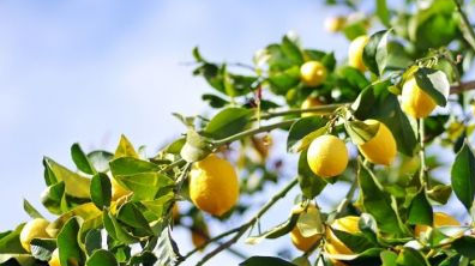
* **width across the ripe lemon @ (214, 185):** 0.06 meters.
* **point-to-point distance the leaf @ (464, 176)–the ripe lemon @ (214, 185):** 0.36 meters.
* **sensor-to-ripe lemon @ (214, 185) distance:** 2.04 meters.
